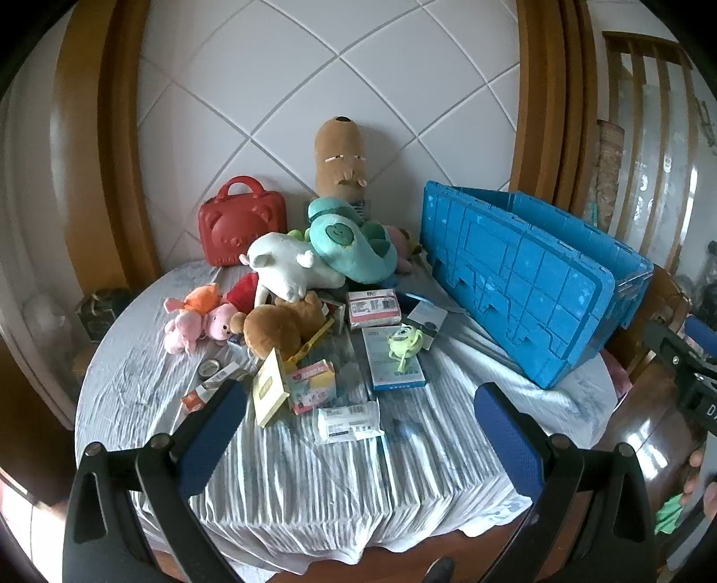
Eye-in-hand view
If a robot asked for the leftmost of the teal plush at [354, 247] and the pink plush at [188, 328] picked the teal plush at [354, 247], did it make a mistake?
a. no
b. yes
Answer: b
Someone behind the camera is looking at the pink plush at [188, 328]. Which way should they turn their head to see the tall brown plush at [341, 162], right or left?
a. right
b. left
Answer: a
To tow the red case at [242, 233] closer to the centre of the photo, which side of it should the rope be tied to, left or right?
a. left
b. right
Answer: b
